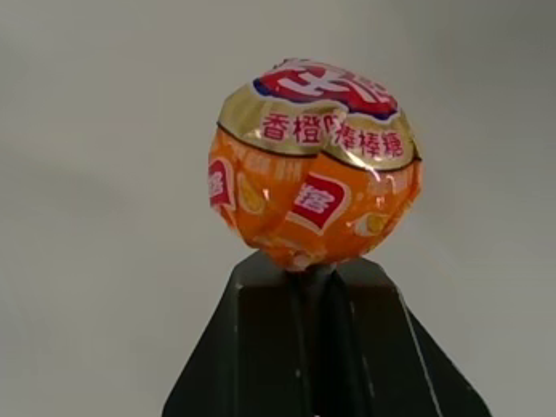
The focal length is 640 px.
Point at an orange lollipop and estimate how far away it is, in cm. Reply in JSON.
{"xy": [313, 165], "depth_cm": 7.7}
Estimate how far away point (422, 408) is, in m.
0.065
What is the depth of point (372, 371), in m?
0.068
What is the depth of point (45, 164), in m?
0.136
